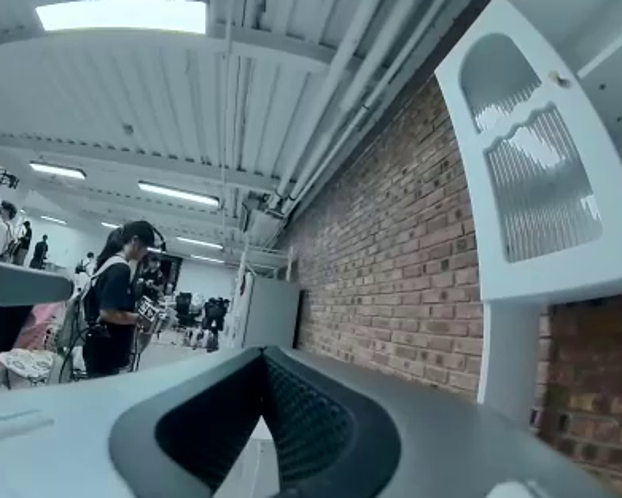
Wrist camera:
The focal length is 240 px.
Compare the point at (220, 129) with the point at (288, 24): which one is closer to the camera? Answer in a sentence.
The point at (288, 24) is in front.
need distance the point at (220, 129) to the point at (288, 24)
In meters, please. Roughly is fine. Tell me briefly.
Best guess: 1.3 meters.
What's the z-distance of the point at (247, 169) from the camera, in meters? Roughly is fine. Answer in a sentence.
It's about 3.0 meters away.
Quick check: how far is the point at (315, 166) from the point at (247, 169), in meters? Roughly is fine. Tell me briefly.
1.3 meters or so.
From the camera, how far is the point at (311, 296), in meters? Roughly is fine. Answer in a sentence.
Its depth is about 2.3 meters.
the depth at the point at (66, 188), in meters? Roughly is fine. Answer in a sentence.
I'd say 2.8 meters.
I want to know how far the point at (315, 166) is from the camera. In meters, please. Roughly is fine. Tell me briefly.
Around 2.1 meters.
